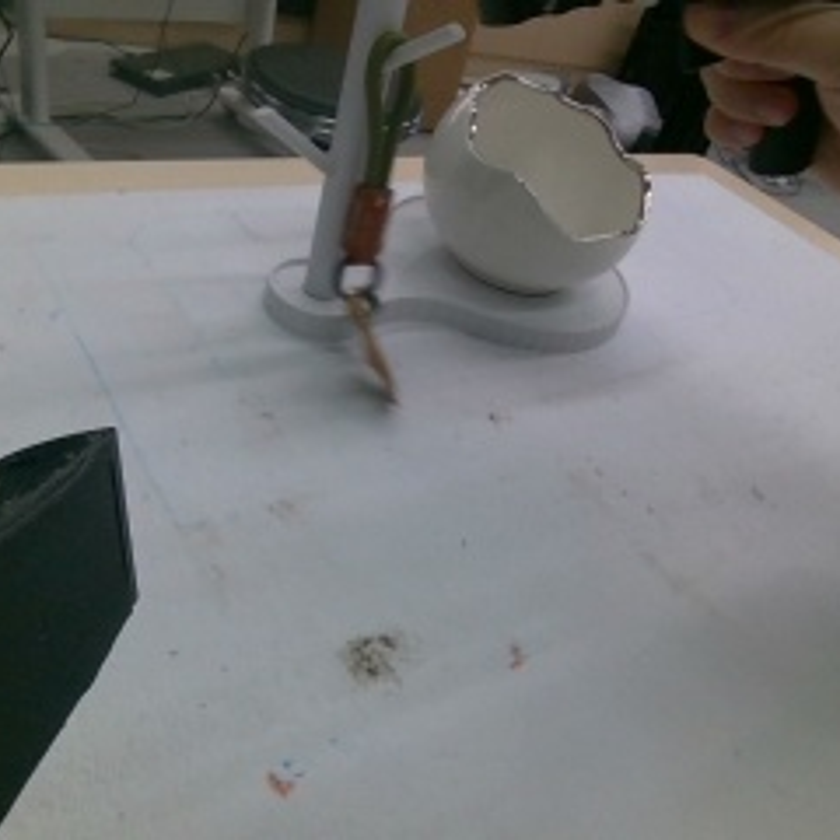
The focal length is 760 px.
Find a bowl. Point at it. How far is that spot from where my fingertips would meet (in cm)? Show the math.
Where the fingertips would meet: at (481, 470), depth ≈ 11.4 cm
Bowl: at (533, 208), depth ≈ 40.4 cm
Forward = object depth − fingertip depth = 40.4 − 11.4 = 29.0 cm
Right of the fingertips ≈ 5.2 cm
Down from the fingertips ≈ -12.0 cm
Distance = √(forward² + right² + down²) = √(29.0² + 5.2² + (-12.0)²) = 31.8 cm
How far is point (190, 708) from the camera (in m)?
0.239
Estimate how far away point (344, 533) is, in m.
0.309
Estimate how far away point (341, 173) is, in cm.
36.7
